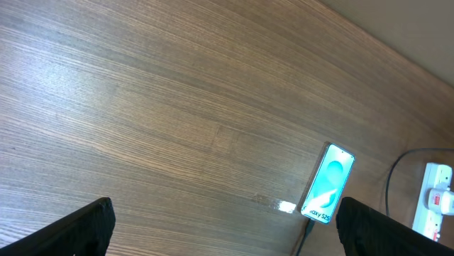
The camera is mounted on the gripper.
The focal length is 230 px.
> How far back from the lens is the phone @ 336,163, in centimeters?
44 cm
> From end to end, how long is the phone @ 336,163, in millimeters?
145 mm
